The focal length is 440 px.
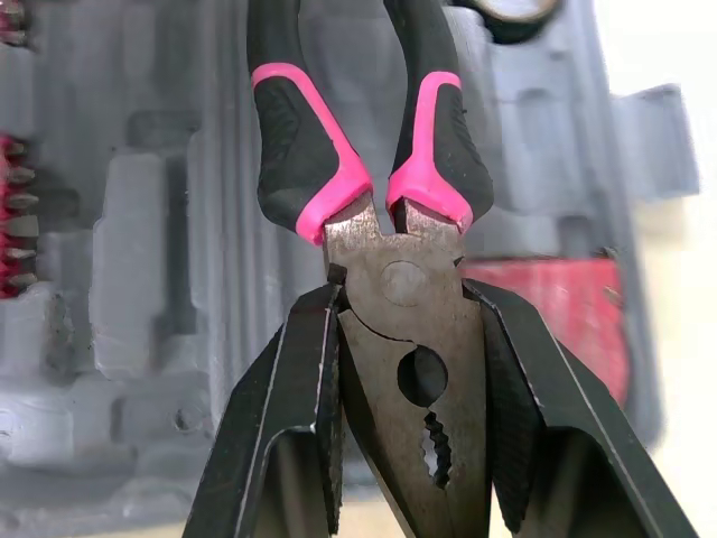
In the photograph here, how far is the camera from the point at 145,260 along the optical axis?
0.425 ft

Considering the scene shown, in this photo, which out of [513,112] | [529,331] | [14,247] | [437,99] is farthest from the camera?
[513,112]

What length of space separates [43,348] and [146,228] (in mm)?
43

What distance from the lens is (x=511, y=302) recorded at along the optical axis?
77 mm

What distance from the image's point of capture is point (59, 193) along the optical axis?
0.433ft

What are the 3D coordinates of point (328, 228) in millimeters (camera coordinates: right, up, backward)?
(-7, 8, -89)

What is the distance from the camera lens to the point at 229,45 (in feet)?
0.455

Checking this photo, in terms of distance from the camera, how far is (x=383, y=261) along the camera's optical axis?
8.6cm

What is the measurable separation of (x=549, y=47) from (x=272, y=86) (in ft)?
0.354

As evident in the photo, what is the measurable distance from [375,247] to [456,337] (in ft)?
0.078

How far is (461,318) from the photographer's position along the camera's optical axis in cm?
8.0

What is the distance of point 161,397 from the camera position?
0.122 metres

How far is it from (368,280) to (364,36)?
10.6 cm

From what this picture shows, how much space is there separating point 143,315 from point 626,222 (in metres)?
0.157

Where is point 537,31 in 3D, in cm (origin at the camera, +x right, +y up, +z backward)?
(6.2, 8.4, -15.3)

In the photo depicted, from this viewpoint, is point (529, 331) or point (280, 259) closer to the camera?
point (529, 331)

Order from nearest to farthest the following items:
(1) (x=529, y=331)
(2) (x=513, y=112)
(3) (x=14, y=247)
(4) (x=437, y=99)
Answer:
1. (1) (x=529, y=331)
2. (4) (x=437, y=99)
3. (3) (x=14, y=247)
4. (2) (x=513, y=112)

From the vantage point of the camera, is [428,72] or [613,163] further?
[613,163]

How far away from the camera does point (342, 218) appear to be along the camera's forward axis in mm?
90

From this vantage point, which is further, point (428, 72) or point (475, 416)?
point (428, 72)

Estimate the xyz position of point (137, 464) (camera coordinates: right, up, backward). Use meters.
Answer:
(-0.063, -0.055, -0.121)

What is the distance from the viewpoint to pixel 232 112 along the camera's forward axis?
13.4cm

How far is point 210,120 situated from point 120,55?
0.130ft
